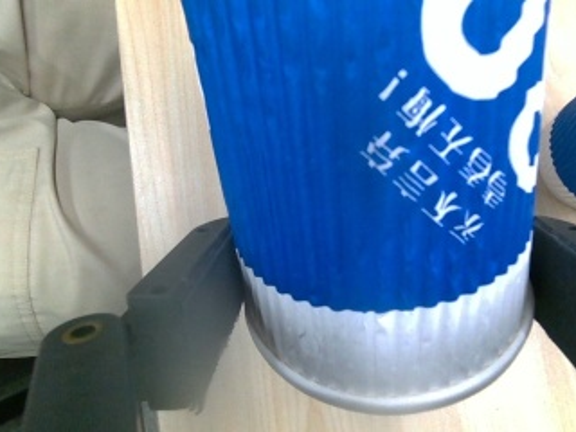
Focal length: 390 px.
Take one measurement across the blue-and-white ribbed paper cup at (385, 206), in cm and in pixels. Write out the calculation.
Physical span ≈ 5.5 cm
Edges: (227, 206), (533, 206)
Apparent span = 533 - 227 = 306 px
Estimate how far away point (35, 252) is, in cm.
25.6
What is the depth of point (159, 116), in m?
0.20
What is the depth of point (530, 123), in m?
0.06
